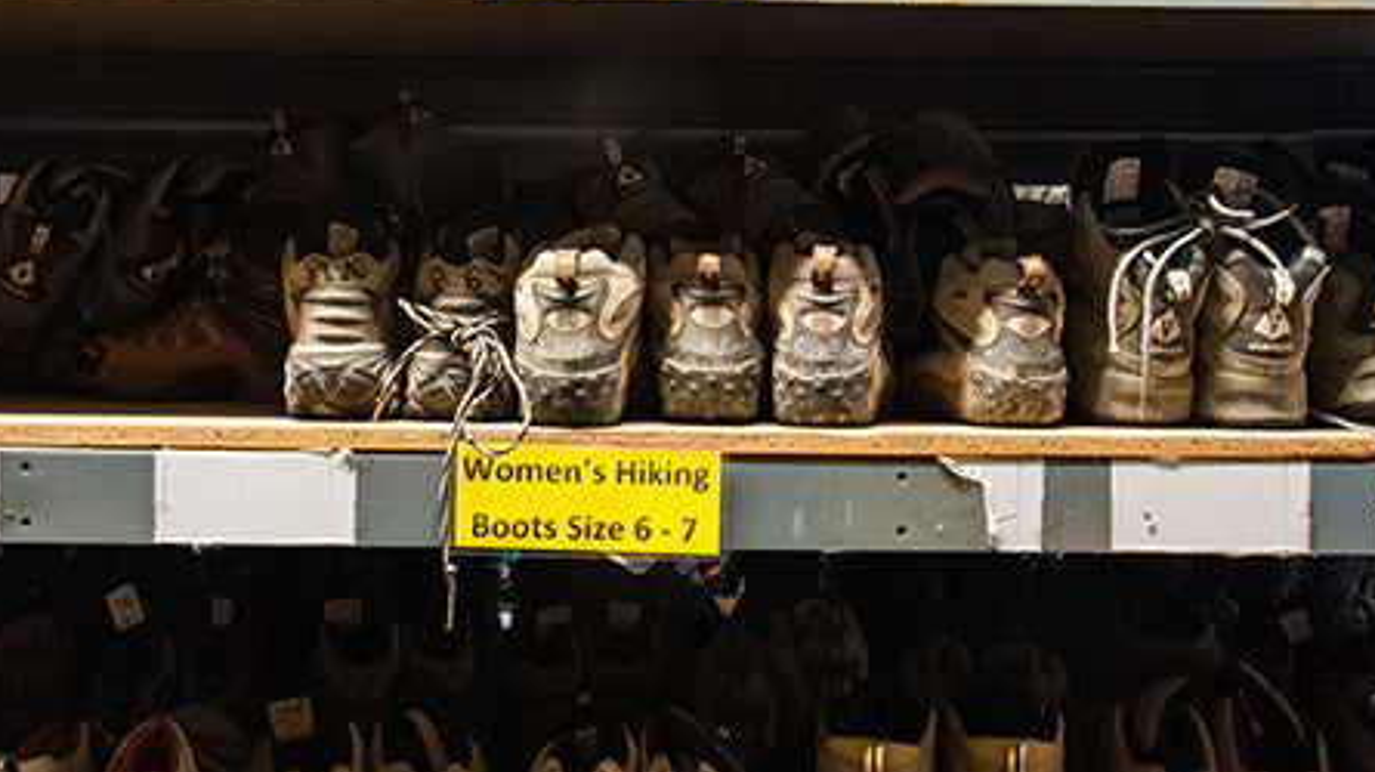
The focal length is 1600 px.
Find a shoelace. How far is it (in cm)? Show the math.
Location: (471, 402)
Endpoints: (452, 628), (461, 319)
Size in the image = sqrt((461 - 452)^2 + (628 - 319)^2) = 309 px
Physical size ≈ 18.6 cm
Depth = focal length * physical size / size in the image = 1600 * 18.6 / 309 = 96.3 cm
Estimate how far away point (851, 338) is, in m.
0.963
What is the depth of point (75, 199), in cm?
111.9
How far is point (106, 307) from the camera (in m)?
1.104
